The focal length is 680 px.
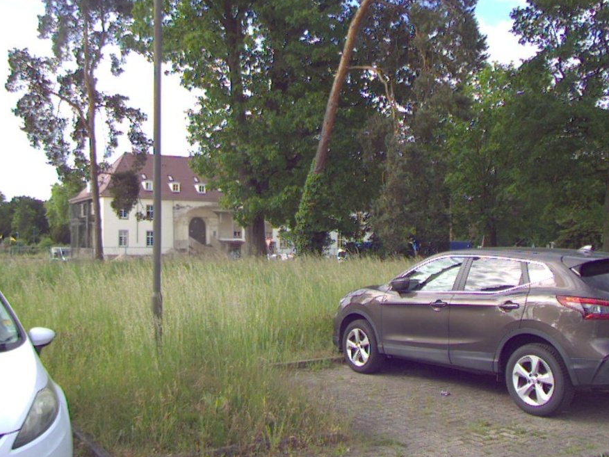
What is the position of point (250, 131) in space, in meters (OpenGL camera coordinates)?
(-2.73, 4.65, -34.21)

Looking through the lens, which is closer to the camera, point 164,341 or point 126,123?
point 164,341

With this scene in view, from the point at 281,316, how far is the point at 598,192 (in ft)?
121

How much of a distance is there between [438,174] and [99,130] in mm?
29575

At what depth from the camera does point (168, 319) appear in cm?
618

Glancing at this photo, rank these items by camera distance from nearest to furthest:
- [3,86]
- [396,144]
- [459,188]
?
1. [396,144]
2. [3,86]
3. [459,188]

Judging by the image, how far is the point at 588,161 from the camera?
41.8m

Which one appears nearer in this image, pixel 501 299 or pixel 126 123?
pixel 501 299

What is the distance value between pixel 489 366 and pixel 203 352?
3.07 m

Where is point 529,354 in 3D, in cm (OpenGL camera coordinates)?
(219, -119, -688)

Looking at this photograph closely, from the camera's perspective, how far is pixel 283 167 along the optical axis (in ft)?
130

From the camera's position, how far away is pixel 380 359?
9.49m

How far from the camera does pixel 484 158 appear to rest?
213 feet

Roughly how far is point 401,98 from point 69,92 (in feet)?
89.3

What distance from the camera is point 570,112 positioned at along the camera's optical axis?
34.2 meters

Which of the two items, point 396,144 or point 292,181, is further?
point 292,181

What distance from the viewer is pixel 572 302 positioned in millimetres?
6589

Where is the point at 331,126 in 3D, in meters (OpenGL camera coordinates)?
(1.26, 4.66, -32.94)

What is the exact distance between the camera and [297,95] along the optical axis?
33.5 metres

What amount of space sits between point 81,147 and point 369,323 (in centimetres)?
4367

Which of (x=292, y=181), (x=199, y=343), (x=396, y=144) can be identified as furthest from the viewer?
(x=292, y=181)

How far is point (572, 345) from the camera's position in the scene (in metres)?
6.54

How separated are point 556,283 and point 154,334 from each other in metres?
3.93
